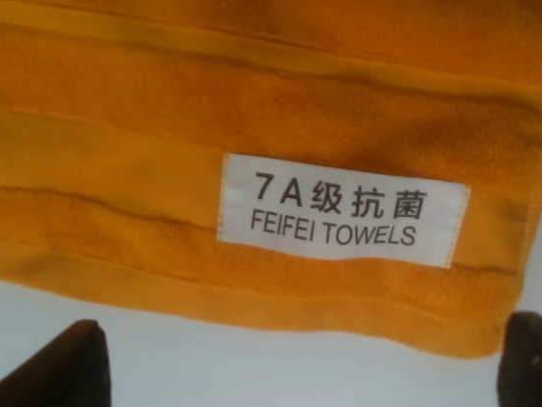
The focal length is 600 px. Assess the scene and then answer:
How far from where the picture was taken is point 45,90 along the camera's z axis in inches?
8.14

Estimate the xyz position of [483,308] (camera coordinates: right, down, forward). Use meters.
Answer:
(0.071, 0.035, 0.202)

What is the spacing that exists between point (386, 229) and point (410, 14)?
7.0cm

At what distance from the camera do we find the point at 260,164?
203mm

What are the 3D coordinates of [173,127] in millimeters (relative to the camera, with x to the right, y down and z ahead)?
(-33, -26, 203)

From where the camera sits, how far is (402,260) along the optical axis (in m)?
0.203

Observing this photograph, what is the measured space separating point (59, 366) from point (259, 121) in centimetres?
11.9

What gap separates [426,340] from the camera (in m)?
0.213

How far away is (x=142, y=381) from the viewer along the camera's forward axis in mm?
234

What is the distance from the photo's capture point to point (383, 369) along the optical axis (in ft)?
0.730

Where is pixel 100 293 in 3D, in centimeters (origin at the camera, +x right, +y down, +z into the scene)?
(-6.3, 3.3, 22.3)

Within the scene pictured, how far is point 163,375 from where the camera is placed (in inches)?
9.15

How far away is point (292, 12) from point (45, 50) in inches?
3.30

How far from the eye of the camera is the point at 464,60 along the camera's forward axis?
0.193 metres

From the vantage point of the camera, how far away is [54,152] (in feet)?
0.693

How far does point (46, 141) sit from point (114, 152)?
0.024 metres

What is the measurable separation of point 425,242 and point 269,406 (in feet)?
0.288

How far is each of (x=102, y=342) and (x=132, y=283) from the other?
10.1 cm
